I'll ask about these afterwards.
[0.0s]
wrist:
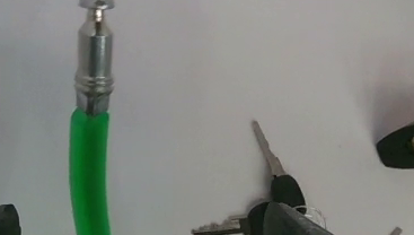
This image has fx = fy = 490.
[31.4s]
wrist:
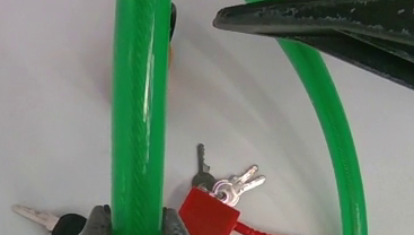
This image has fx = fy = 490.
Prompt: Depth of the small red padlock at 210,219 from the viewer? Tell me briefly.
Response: Its depth is about 0.265 m.

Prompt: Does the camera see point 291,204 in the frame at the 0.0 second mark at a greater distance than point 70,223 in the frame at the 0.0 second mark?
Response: yes

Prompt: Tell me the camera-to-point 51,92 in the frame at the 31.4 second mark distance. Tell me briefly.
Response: Around 0.307 m.

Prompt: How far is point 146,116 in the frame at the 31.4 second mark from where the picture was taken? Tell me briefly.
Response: Its depth is about 0.103 m.

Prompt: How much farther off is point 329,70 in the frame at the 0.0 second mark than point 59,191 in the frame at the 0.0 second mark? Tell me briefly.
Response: The gap is 0.089 m.

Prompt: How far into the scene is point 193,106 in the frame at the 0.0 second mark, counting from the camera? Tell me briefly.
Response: 0.248 m or so.

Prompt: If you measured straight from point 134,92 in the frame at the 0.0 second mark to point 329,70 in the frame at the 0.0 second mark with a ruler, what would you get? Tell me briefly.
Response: Roughly 0.122 m in a straight line.

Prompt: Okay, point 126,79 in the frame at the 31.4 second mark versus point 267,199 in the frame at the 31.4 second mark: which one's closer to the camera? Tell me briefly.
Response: Point 126,79 in the frame at the 31.4 second mark is closer.

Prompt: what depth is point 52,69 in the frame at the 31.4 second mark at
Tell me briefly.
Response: Approximately 0.314 m.

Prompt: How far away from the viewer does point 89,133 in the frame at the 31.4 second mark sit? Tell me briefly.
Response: It's 0.298 m away.

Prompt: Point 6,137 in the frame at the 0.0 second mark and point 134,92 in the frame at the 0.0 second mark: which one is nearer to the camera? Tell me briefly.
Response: It's point 6,137 in the frame at the 0.0 second mark.

